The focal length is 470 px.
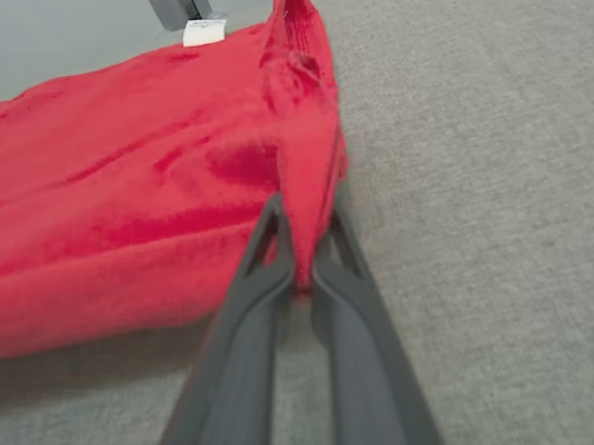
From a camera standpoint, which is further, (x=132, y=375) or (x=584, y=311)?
(x=132, y=375)

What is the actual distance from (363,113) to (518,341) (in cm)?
10.5

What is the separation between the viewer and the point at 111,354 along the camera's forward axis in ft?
0.486

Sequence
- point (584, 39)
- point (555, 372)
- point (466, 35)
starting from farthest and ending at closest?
point (466, 35), point (584, 39), point (555, 372)

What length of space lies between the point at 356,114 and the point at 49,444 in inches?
5.93

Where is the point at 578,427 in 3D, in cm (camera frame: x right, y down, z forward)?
(6.2, 4.5, 10.4)

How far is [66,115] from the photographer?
0.240 meters

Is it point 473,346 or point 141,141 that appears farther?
point 141,141

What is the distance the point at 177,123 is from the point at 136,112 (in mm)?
34

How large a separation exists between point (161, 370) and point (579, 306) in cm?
11.5

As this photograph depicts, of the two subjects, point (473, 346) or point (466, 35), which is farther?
point (466, 35)

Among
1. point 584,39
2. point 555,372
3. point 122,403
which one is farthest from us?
point 584,39

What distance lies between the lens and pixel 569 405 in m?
0.107

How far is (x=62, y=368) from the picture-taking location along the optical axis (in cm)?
15.1

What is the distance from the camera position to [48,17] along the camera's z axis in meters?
0.579

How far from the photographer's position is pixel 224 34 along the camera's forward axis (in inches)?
10.26

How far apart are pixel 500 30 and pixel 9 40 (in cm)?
63.2

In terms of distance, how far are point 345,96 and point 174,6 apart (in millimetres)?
490

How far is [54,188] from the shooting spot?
186 millimetres

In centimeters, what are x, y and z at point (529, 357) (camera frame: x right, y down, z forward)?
(5.7, 3.3, 11.5)

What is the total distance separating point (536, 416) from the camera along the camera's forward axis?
0.354 ft

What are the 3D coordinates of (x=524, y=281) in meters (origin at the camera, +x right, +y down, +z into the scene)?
(0.061, 0.016, 0.126)

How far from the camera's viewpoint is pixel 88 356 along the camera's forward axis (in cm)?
15.0
